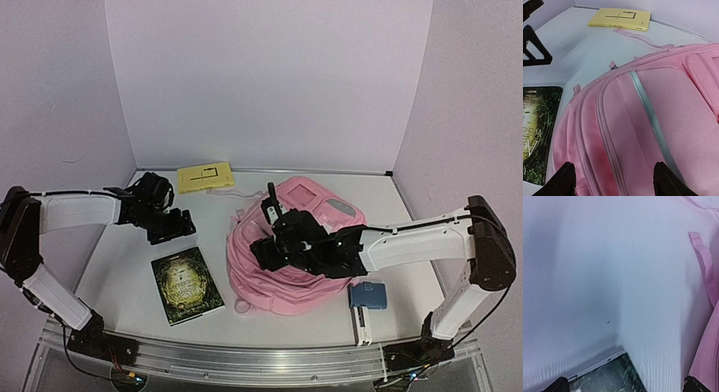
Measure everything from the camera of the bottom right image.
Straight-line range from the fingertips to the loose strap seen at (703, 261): twenty-one centimetres.
